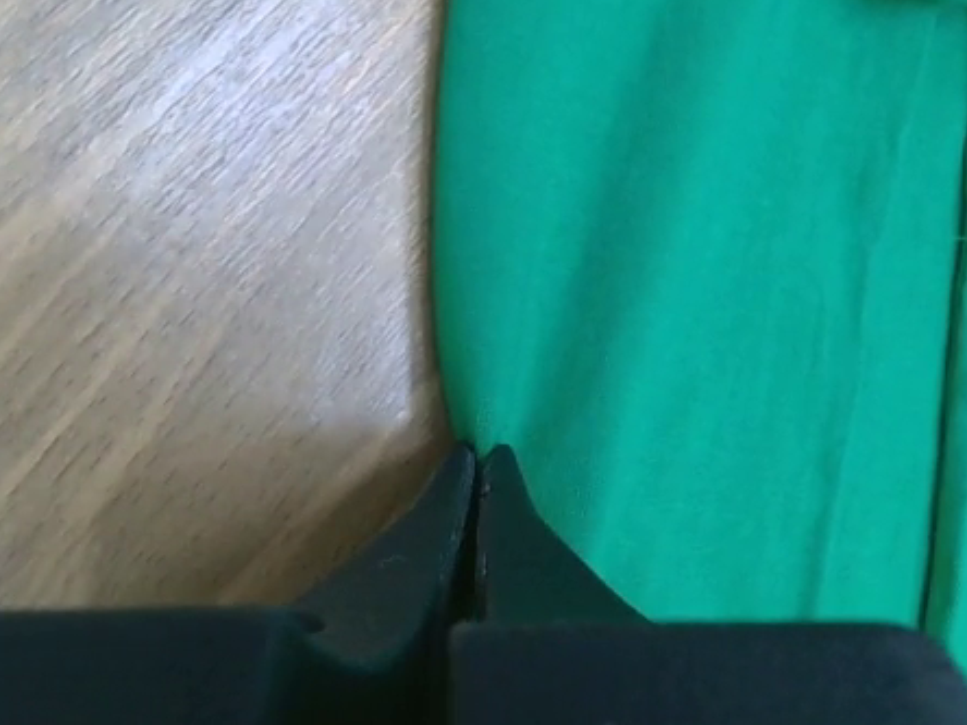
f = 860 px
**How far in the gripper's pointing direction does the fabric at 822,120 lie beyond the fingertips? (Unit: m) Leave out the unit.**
0.080

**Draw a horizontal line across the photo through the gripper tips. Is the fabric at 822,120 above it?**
yes

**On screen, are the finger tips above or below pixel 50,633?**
above

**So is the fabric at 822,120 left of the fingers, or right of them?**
right

